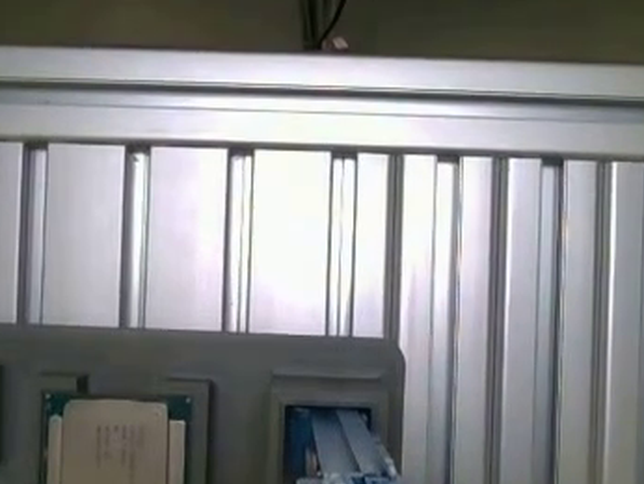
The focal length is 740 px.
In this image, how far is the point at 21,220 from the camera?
0.278 meters

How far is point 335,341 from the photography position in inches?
10.62

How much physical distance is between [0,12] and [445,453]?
1.087m

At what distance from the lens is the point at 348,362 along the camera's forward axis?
10.53 inches

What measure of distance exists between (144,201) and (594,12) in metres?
1.025

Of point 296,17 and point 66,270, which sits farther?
point 296,17

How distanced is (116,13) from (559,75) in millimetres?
969

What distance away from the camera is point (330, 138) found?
0.922ft

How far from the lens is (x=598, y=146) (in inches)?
11.14

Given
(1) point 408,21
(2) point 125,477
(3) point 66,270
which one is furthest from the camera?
(1) point 408,21

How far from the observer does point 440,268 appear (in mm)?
279

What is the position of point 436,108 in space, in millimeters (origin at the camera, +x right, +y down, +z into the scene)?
(44, -51, 285)

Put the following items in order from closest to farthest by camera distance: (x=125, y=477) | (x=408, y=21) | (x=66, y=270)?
(x=125, y=477)
(x=66, y=270)
(x=408, y=21)

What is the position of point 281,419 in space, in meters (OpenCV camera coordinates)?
(-0.013, 0.059, 0.239)

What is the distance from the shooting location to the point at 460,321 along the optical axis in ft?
0.909

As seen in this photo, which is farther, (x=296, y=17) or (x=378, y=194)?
(x=296, y=17)

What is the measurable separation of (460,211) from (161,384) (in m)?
0.129

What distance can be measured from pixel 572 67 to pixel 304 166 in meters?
0.110

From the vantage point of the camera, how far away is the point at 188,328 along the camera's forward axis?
0.275 meters

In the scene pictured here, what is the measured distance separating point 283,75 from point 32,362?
142 millimetres

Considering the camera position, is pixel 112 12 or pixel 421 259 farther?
pixel 112 12

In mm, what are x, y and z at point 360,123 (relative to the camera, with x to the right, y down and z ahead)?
(14, -45, 282)

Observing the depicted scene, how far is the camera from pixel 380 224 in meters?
0.280
